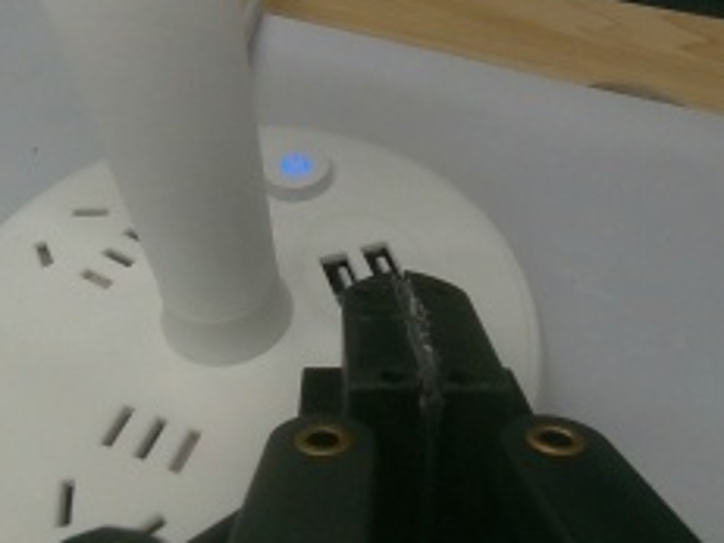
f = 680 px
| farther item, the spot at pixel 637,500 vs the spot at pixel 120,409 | the spot at pixel 120,409 |
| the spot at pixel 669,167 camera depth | 8 inches |
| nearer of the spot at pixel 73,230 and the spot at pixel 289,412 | the spot at pixel 289,412 |
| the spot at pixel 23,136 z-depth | 8 inches |
